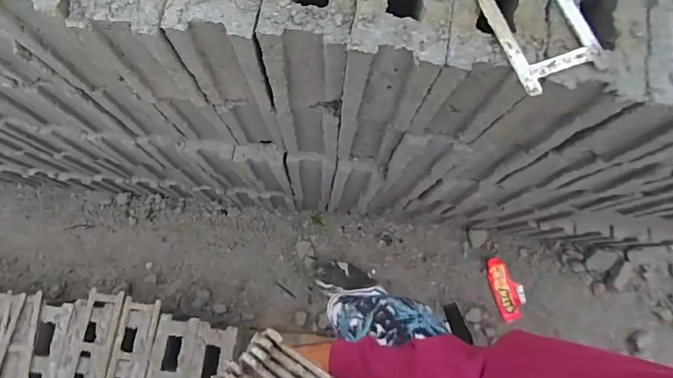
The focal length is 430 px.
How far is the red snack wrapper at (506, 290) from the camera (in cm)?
132.7
